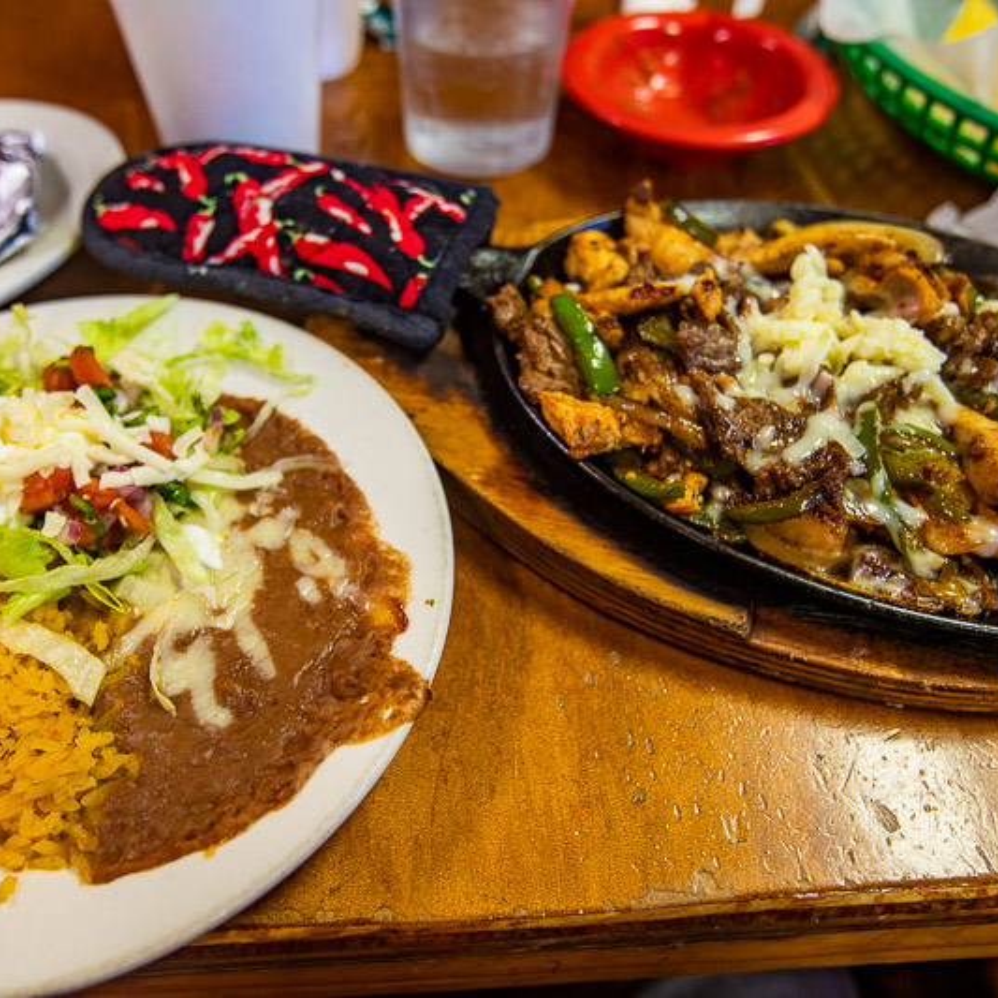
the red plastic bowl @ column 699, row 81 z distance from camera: 48.7 centimetres
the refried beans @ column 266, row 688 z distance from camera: 25.7 centimetres
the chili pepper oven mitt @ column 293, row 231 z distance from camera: 35.0 centimetres
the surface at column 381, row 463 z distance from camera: 29.6 centimetres
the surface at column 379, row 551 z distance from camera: 27.7 centimetres
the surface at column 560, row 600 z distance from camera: 30.4 centimetres
